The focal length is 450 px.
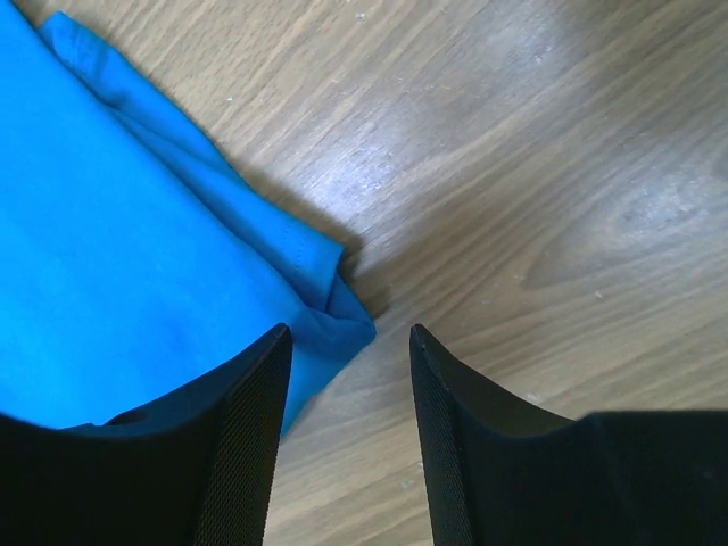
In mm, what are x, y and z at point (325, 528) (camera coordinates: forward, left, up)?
(217, 20, -123)

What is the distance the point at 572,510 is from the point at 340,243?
138 millimetres

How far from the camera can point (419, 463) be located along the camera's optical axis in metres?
0.191

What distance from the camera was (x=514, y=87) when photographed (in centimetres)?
14.0

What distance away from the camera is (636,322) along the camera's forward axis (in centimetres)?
15.1

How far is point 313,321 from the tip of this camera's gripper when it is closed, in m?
0.016

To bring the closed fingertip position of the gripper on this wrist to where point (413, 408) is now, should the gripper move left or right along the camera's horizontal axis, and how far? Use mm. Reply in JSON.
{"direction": "right", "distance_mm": 26}

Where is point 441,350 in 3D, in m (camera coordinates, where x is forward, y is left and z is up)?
(0.116, -0.020, -0.019)

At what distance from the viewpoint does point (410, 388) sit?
18.2cm

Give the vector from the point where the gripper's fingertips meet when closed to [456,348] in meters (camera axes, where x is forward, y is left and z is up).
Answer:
(0.022, -0.041, -0.008)

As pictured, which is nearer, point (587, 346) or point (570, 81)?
point (570, 81)

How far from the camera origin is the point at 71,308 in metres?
0.190

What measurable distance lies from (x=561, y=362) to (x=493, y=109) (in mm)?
92

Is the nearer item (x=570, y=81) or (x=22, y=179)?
(x=570, y=81)

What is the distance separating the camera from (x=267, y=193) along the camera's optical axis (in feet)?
0.566

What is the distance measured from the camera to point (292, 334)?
0.161 meters

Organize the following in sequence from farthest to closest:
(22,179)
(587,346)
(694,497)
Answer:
1. (22,179)
2. (587,346)
3. (694,497)

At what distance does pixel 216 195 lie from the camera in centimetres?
16.3

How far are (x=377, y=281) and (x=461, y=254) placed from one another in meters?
0.034

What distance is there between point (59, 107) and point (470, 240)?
161mm

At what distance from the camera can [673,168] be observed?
135 mm

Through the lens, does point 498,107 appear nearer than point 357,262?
Yes

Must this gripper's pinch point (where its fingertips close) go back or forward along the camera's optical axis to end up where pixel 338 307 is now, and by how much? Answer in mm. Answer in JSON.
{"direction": "forward", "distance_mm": 19}

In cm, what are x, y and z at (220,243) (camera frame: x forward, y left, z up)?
(16.1, 5.3, 1.2)

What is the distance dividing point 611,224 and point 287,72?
0.122 m

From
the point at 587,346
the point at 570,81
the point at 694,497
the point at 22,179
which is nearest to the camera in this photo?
the point at 694,497
